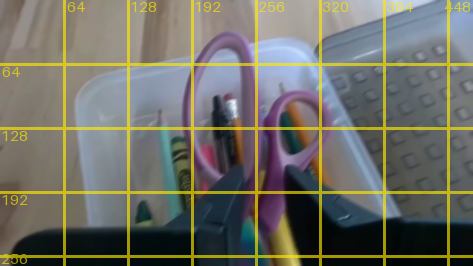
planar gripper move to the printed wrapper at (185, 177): left by 4 centimetres and down by 1 centimetre
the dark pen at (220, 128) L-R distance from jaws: left by 2 centimetres
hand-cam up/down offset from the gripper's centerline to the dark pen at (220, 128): up by 1 centimetre
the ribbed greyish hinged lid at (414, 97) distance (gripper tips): 14 centimetres
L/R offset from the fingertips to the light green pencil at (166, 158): left by 5 centimetres
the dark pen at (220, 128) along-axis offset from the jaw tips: 3 centimetres
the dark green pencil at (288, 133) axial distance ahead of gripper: 3 centimetres
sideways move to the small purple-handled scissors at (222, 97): left by 2 centimetres
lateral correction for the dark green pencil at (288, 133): right
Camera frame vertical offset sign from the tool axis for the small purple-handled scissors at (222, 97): up
